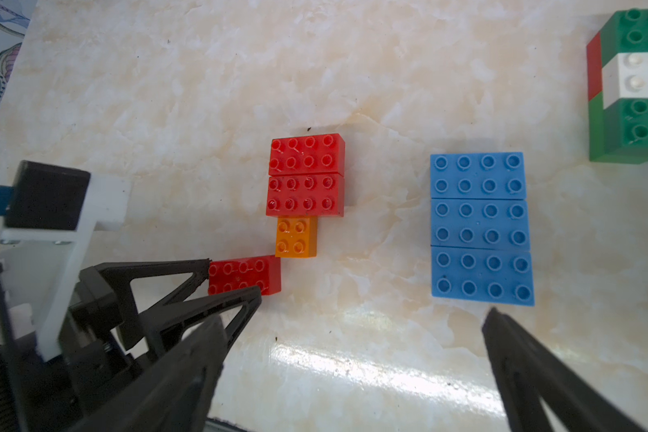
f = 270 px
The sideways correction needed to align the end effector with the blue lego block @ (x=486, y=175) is 9.1 cm to the right.
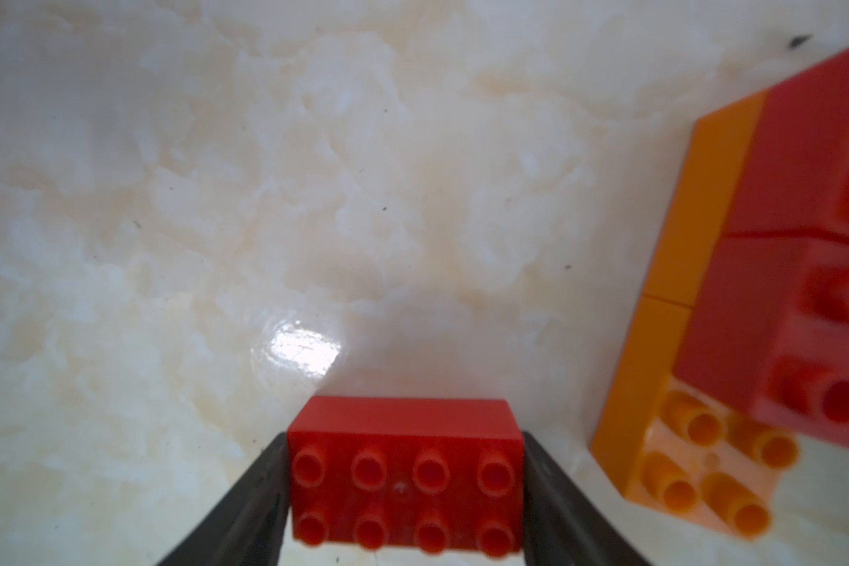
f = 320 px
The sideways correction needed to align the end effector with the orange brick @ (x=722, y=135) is 7.8 cm to the right.
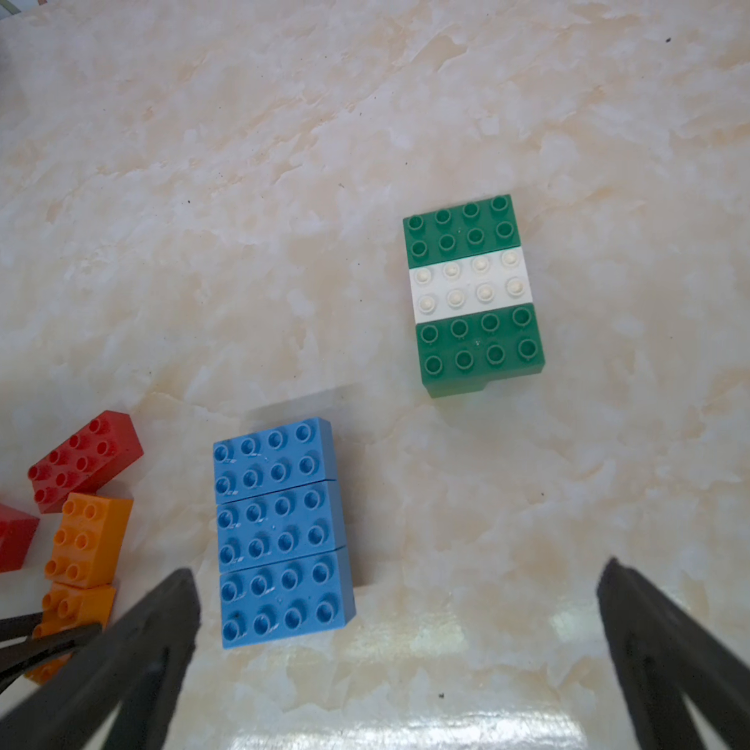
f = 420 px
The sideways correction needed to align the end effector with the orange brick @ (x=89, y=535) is 19.7 cm to the left.
